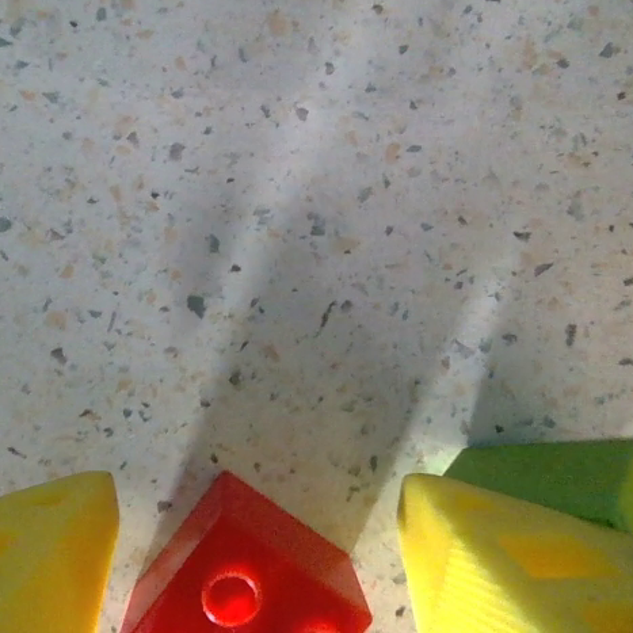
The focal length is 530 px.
In the plane normal to the approach direction, the tool must move to align with the red brick at pixel (243, 579) by 2mm left and 4mm down.
I need to move sideways to line up with the green brick at pixel (575, 475), and the move is 49mm right.
In the tool frame, the up-or-down offset from the tool line to the green brick at pixel (575, 475) is 13mm up.
